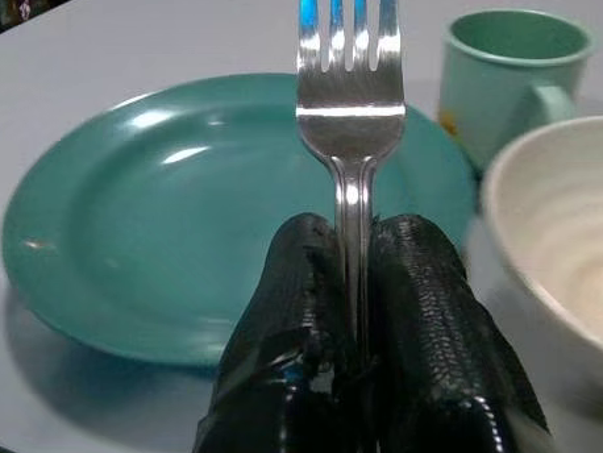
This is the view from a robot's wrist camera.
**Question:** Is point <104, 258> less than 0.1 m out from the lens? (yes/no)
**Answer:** No.

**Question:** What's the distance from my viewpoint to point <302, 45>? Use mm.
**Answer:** Around 125 mm.

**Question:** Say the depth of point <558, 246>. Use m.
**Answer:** Around 0.228 m.

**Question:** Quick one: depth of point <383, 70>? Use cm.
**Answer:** Around 12.1 cm.

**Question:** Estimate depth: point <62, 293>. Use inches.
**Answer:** Around 9.0 in.

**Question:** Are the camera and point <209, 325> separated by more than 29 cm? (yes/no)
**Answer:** No.

